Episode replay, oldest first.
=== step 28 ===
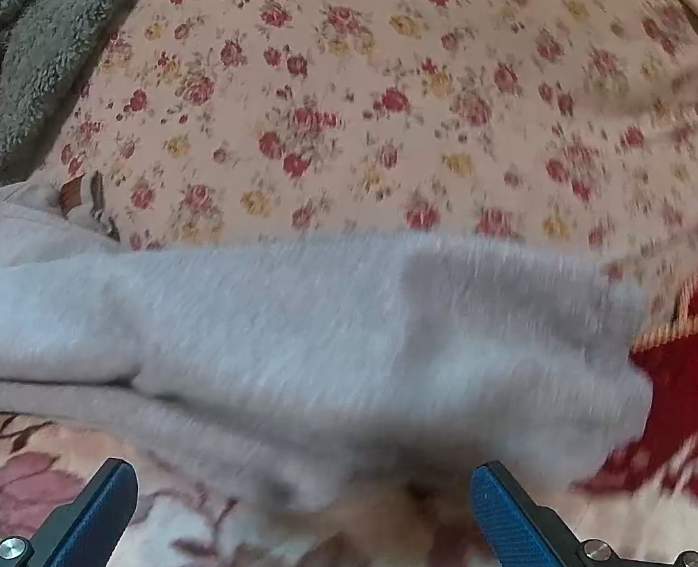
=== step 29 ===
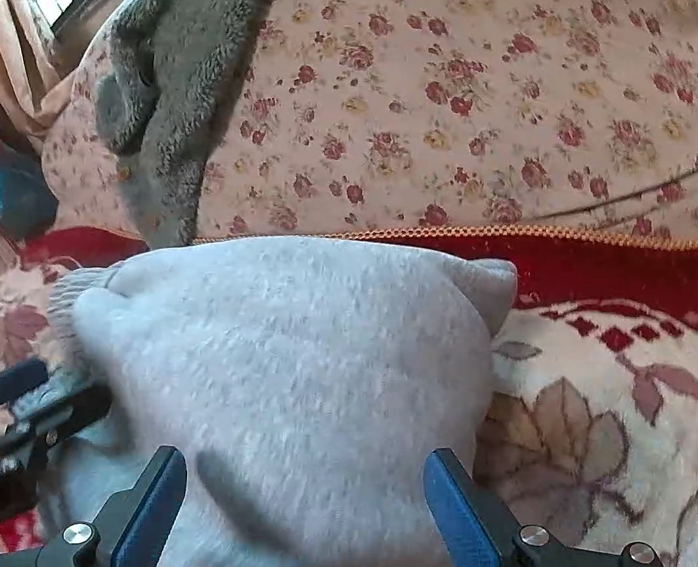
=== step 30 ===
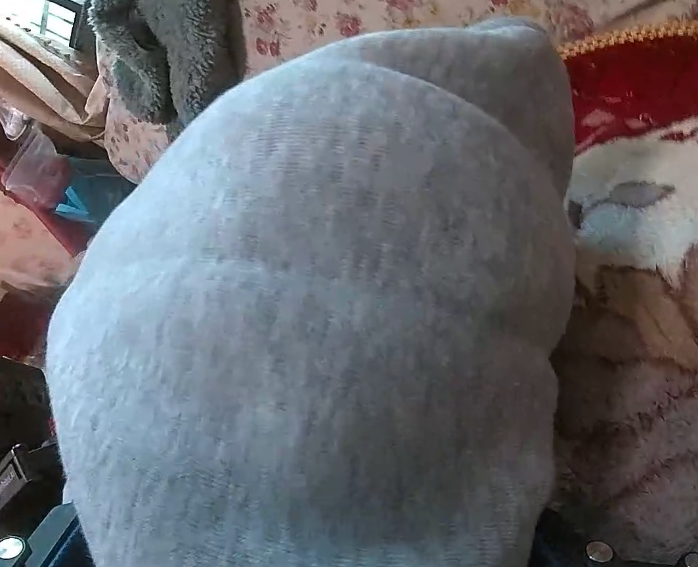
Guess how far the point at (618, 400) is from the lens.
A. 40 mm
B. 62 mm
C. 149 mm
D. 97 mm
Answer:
D.
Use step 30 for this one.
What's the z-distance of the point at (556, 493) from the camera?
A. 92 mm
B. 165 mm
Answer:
A.
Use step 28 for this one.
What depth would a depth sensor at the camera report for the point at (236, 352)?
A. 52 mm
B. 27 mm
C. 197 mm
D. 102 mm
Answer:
C.
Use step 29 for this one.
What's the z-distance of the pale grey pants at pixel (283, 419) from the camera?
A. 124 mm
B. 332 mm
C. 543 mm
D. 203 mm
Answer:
A.
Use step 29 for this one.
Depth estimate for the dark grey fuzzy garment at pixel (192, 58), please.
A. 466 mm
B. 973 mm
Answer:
A.
